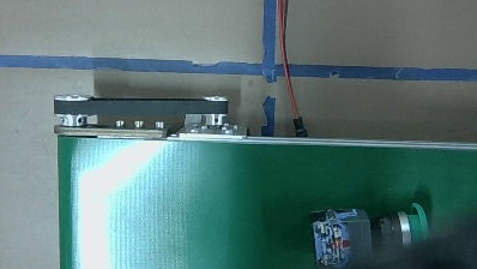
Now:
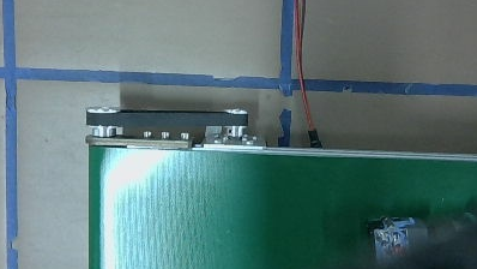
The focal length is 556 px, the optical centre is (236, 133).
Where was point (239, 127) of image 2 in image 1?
[218, 116]
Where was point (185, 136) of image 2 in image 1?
[159, 125]
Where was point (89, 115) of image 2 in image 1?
[56, 104]
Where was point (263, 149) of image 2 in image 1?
[242, 138]
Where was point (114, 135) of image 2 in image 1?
[84, 124]
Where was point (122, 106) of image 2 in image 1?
[96, 94]
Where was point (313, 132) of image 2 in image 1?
[298, 120]
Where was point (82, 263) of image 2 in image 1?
[57, 260]
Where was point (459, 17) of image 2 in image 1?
out of view
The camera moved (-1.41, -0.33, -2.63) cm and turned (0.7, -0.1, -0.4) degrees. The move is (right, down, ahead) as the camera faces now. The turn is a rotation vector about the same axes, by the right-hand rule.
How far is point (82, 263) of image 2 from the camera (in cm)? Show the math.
Same point in image 1: (57, 260)
Lens distortion: small
With the camera's turn undone = (57, 260) rotated by (-0.7, 0.1, 0.4) degrees = (57, 266)
Disparity in x = 57 - 82 = -25 px
Pixels from centre = 57 - 236 = -179 px
Depth = (focal length · move right - pixels from centre · move ahead) / disparity = (556 · (-1.41) - (-179) · (-2.63)) / (-25) = (-783.96 - 470.77) / (-25) = -1254.73 / (-25) = 50.2 cm
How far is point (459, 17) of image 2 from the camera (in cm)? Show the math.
Same point in image 1: out of view, so can't triangulate
Depth by eye ≈ 46.7 cm
